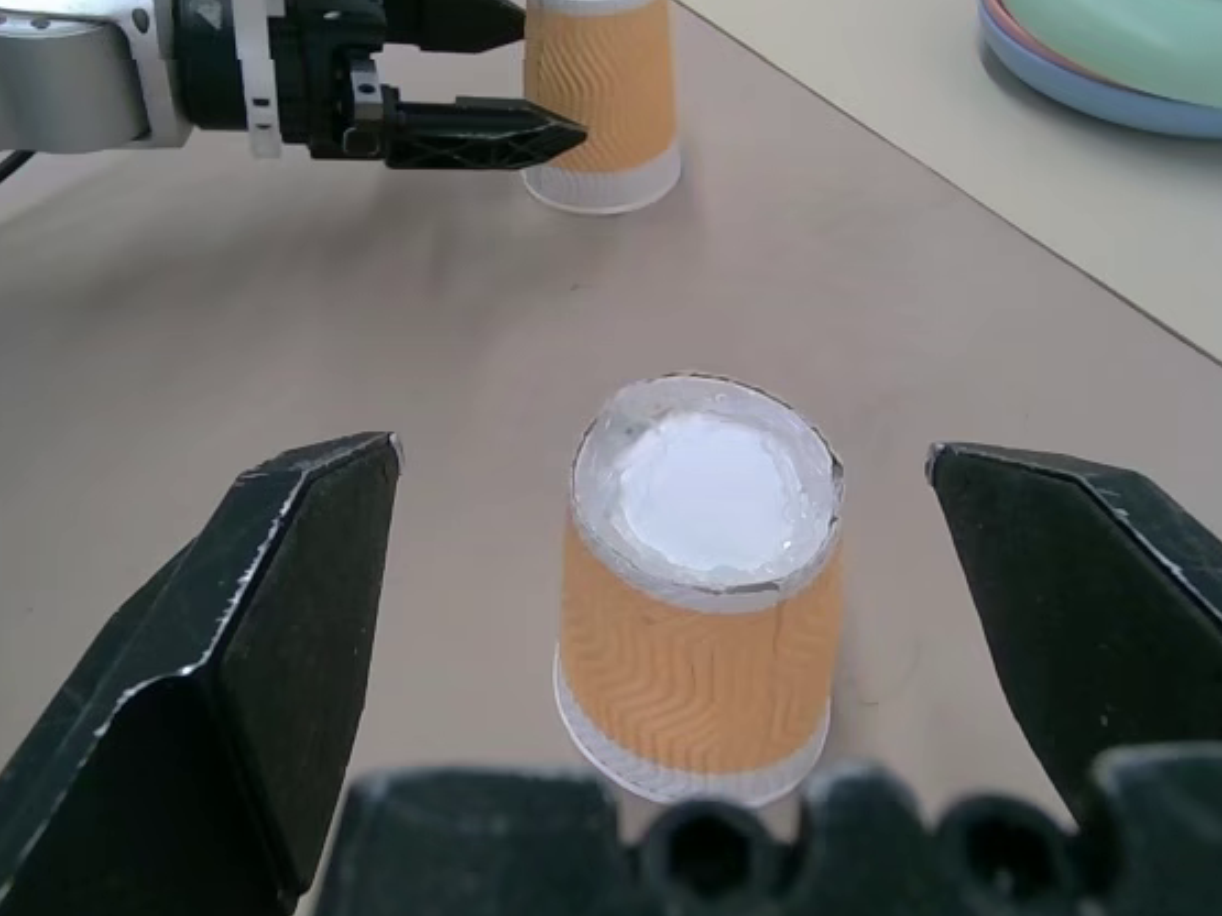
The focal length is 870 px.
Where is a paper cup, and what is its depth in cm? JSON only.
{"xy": [597, 1], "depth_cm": 31.6}
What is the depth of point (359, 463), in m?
0.09
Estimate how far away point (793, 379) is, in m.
0.30
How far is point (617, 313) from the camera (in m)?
0.33
